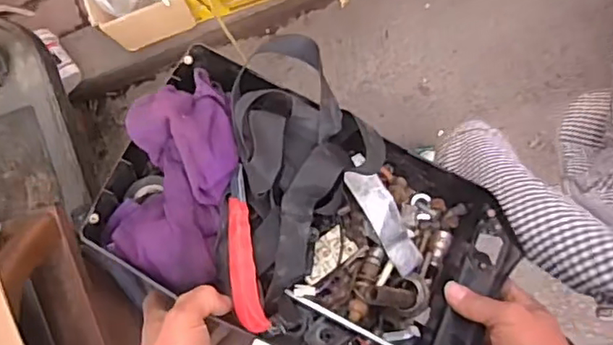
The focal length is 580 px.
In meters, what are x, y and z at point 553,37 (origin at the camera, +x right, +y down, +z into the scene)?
(0.546, -0.300, 1.284)

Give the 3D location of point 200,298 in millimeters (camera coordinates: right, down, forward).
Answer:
(-85, 101, 463)

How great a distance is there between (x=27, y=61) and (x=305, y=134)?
808 millimetres

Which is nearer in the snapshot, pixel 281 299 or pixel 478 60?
pixel 281 299

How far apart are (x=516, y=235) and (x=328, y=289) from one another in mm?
179

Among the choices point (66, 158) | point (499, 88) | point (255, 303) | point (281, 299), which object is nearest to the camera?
point (255, 303)

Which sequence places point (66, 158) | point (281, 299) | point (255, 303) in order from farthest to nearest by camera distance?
1. point (66, 158)
2. point (281, 299)
3. point (255, 303)

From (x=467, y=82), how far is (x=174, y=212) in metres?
0.98

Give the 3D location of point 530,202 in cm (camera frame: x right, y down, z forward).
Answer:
(20.7, 2.7, 53.6)

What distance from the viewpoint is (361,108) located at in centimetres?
137.7

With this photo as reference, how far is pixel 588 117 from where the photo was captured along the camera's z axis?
838mm

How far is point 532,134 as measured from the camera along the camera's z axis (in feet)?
4.18

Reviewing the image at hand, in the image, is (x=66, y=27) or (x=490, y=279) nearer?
(x=490, y=279)

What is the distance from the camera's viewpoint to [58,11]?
1.35 meters

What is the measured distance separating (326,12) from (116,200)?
0.97m

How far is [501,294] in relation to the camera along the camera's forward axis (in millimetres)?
525

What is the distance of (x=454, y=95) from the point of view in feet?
4.31

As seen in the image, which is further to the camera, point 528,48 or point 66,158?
point 528,48

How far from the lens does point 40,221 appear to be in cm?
73.8

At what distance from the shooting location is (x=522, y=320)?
0.47m

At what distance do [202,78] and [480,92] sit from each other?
923 millimetres

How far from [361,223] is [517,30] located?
94.8cm

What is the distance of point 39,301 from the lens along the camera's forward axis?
2.505 feet
